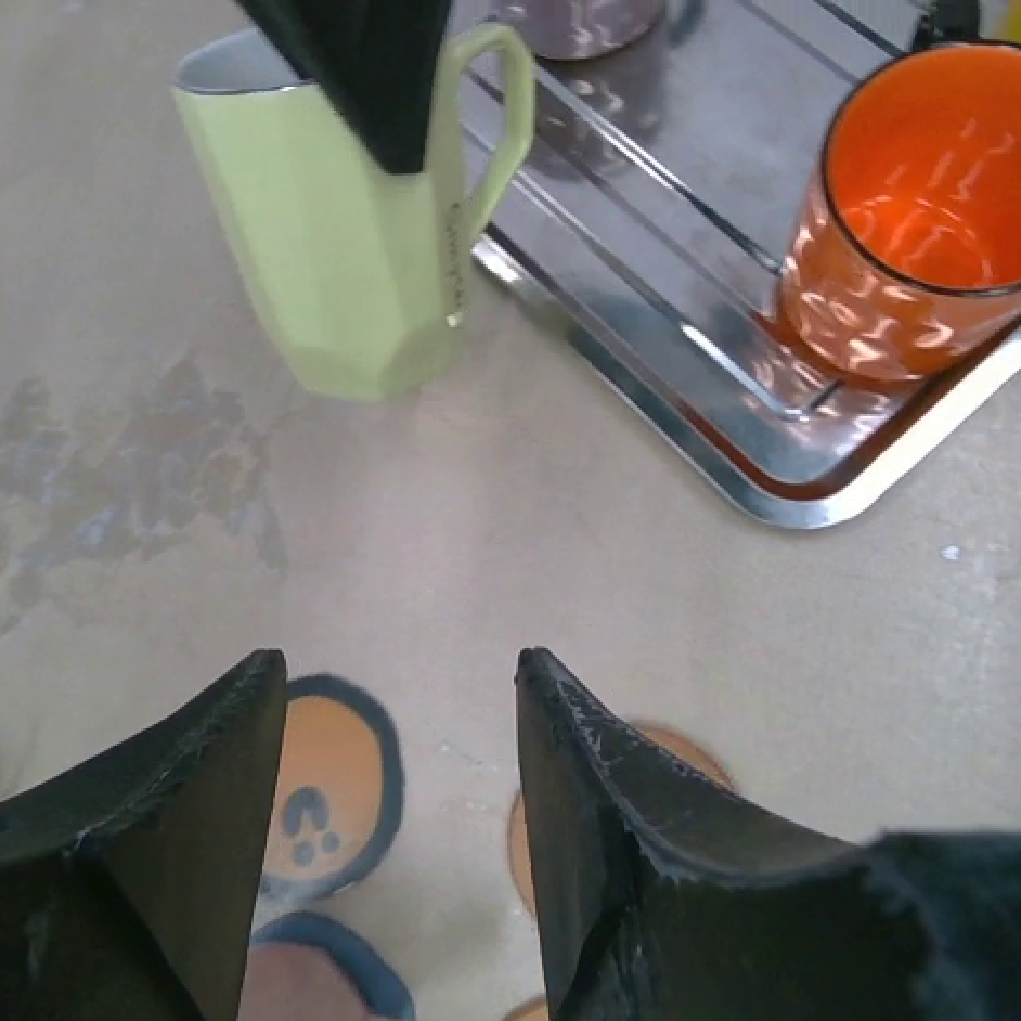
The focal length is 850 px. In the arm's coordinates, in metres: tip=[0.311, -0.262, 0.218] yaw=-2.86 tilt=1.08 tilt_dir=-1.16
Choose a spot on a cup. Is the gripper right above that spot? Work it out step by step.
Cup: pixel (967, 178)
Where the gripper would land: (537, 702)
Error right in the picture ~ 0.168 m
Error up in the picture ~ 0.187 m
Picture right, in the arm's axes = (cos(yaw), sin(yaw)) = (cos(-2.86), sin(-2.86)) = (-0.961, -0.278)
Picture up, in the arm's axes = (-sin(yaw), cos(yaw)) = (0.278, -0.961)
Move = error right * picture right + error up * picture up = 0.168 * (-0.961, -0.278) + 0.187 * (0.278, -0.961) = (-0.109, -0.226) m
Target = tip + move = (0.311, -0.262) + (-0.109, -0.226) = (0.202, -0.488) m
Length of the move = sqrt((-0.109)**2 + (-0.226)**2) = 0.251 m
Lined up (within 0.02 m)? 0.251 >= 0.02, so no
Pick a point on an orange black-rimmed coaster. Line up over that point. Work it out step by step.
Orange black-rimmed coaster: pixel (337, 807)
Where the gripper would land: (537, 702)
Error right in the picture ~ -0.083 m
Error up in the picture ~ -0.042 m
Picture right, in the arm's axes = (cos(yaw), sin(yaw)) = (cos(-2.86), sin(-2.86)) = (-0.961, -0.278)
Picture up, in the arm's axes = (-sin(yaw), cos(yaw)) = (0.278, -0.961)
Move = error right * picture right + error up * picture up = -0.083 * (-0.961, -0.278) + (-0.042) * (0.278, -0.961) = (0.068, 0.063) m
Target = tip + move = (0.311, -0.262) + (0.068, 0.063) = (0.379, -0.199) m
Length of the move = sqrt(0.068**2 + 0.063**2) = 0.093 m
Lined up before moving (within 0.02 m)? 0.093 >= 0.02, so no
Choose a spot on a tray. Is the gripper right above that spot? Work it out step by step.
Tray: pixel (640, 228)
Where the gripper would land: (537, 702)
Error right in the picture ~ 0.051 m
Error up in the picture ~ 0.204 m
Picture right, in the arm's axes = (cos(yaw), sin(yaw)) = (cos(-2.86), sin(-2.86)) = (-0.961, -0.278)
Picture up, in the arm's axes = (-sin(yaw), cos(yaw)) = (0.278, -0.961)
Move = error right * picture right + error up * picture up = 0.051 * (-0.961, -0.278) + 0.204 * (0.278, -0.961) = (0.008, -0.210) m
Target = tip + move = (0.311, -0.262) + (0.008, -0.210) = (0.319, -0.472) m
Length of the move = sqrt(0.008**2 + (-0.210)**2) = 0.210 m
Lined up (within 0.02 m)? 0.210 >= 0.02, so no
